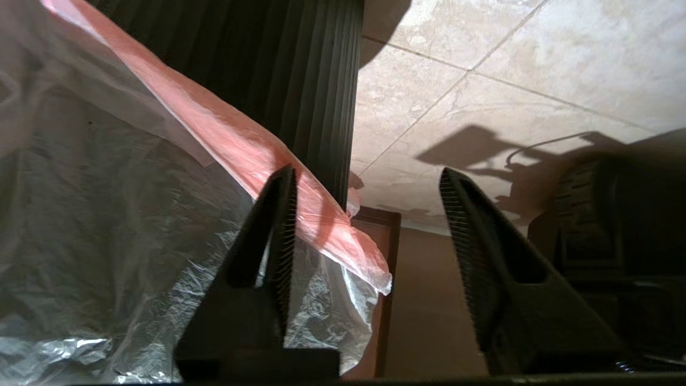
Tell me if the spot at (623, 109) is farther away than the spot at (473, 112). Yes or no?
No.
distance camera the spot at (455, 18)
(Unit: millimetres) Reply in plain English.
It's 340 mm away.
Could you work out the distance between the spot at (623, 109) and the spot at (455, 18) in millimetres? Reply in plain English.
It's about 233 mm.
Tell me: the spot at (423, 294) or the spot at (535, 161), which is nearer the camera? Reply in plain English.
The closer one is the spot at (535, 161).
